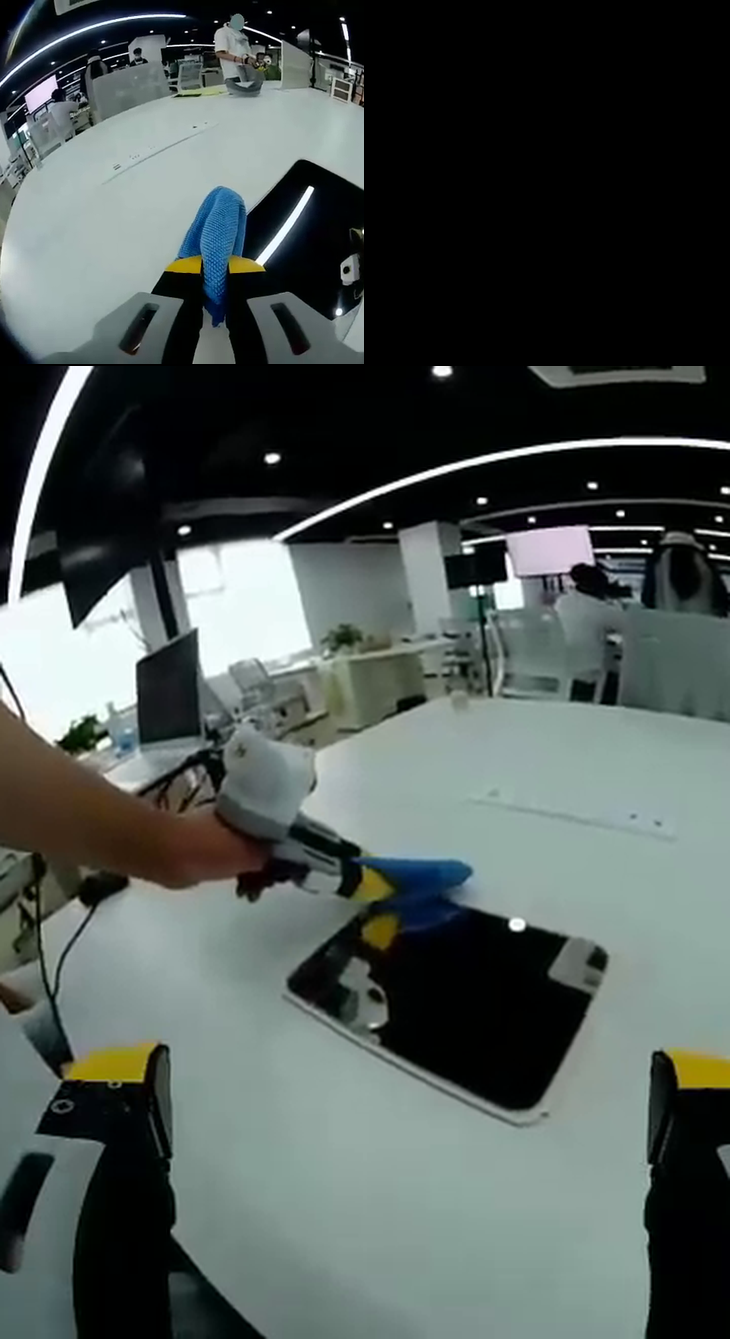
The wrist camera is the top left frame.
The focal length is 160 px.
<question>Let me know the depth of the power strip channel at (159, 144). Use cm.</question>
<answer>33.0</answer>
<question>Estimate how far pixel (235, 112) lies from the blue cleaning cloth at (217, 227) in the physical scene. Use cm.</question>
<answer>42.1</answer>
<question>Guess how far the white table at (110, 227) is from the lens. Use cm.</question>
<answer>18.5</answer>
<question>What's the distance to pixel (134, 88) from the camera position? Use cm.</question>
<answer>83.3</answer>
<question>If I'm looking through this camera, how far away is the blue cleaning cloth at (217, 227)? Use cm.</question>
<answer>10.9</answer>
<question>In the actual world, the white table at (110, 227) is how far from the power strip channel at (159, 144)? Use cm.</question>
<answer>20.4</answer>
